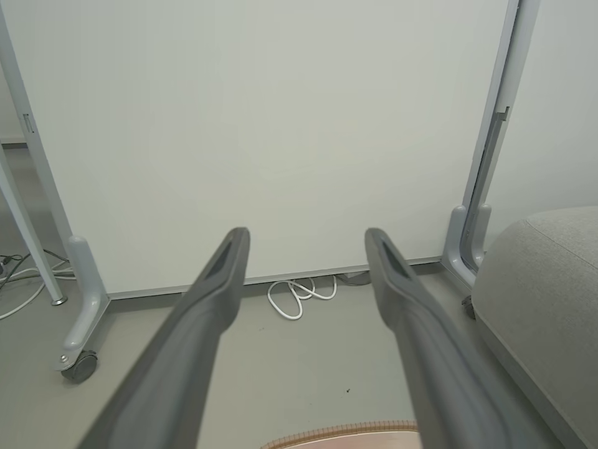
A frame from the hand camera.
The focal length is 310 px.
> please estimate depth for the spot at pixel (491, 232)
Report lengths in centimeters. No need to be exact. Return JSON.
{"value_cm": 88}
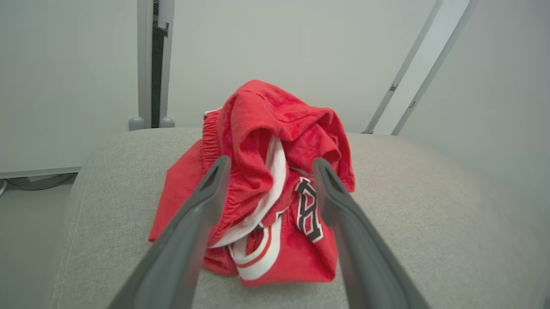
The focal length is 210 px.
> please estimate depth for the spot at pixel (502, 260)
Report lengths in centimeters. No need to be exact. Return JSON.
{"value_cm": 32}
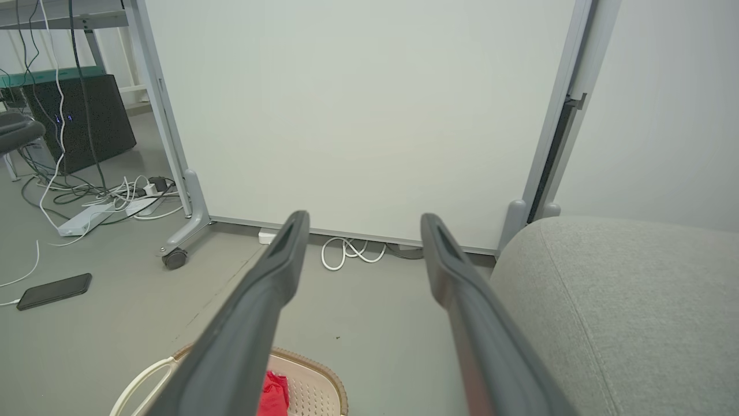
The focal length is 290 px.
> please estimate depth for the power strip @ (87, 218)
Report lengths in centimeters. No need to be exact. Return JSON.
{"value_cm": 104}
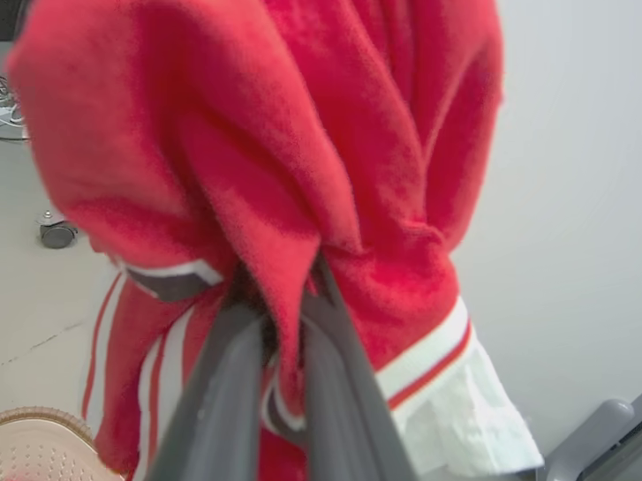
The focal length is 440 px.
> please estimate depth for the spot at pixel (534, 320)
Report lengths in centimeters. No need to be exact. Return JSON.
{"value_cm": 65}
